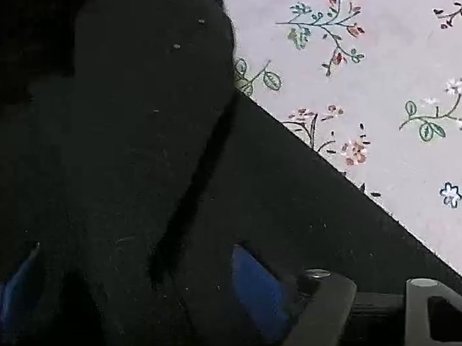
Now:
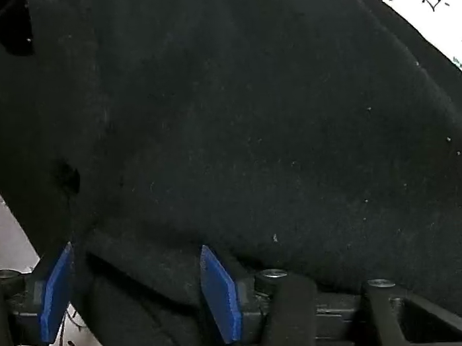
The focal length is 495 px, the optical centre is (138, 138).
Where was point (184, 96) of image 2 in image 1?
out of view
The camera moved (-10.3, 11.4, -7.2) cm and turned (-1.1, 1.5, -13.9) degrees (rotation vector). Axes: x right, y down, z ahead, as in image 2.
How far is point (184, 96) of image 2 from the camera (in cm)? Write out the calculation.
In image 1: out of view, so can't triangulate
Estimated depth ~ 21.9 cm
